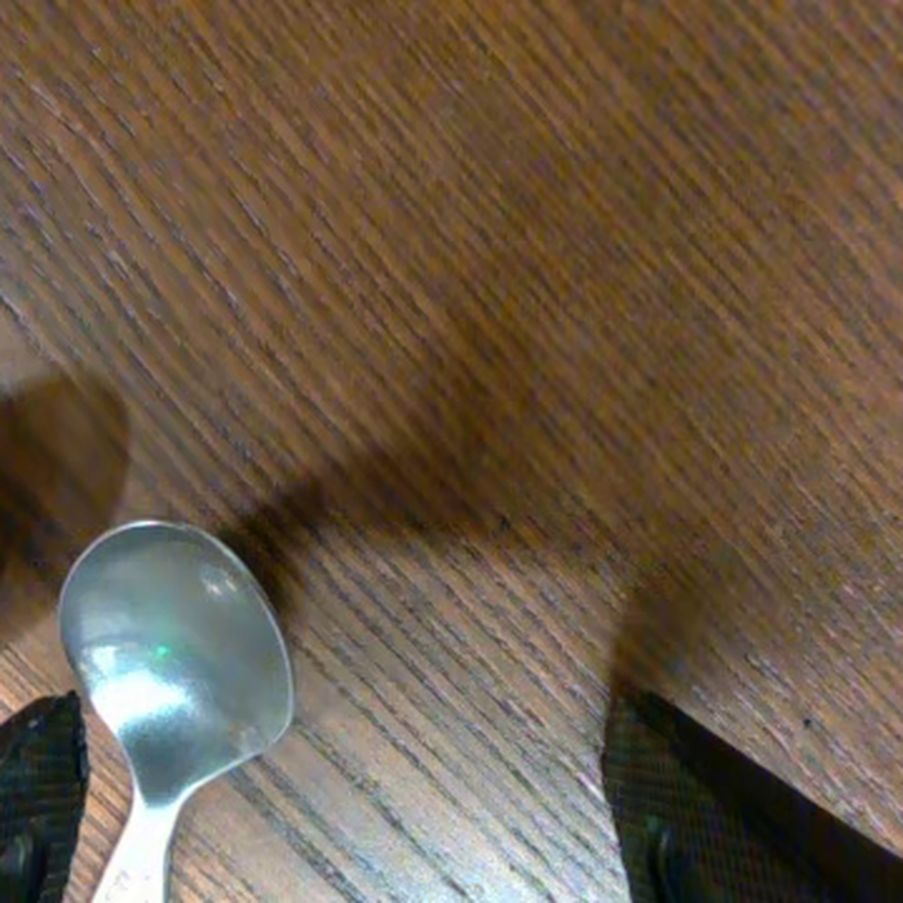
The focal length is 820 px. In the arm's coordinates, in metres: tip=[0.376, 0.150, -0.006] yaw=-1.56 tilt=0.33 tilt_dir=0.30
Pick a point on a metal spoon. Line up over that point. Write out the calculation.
Metal spoon: at (166, 625)
Going straight down, the gripper lands at: (349, 719)
Gap right in the image ≈ -0.020 m
Gap up in the image ≈ 0.014 m
Image right, in the arm's axes = (cos(yaw), sin(yaw)) = (cos(-1.56), sin(-1.56)) = (0.011, -1.000)
Image up, in the arm's axes = (-sin(yaw), cos(yaw)) = (1.000, 0.011)
Move = gap right × image right + gap up × image up = -0.020 × (0.011, -1.000) + 0.014 × (1.000, 0.011) = (0.014, 0.020) m
New position = tip + move = (0.376, 0.150) + (0.014, 0.020) = (0.390, 0.170) m
Length of the move = √(0.014² + 0.020²) = 0.024 m
Lined up to begin with (within 0.02 m)? 0.024 ≥ 0.02, so no
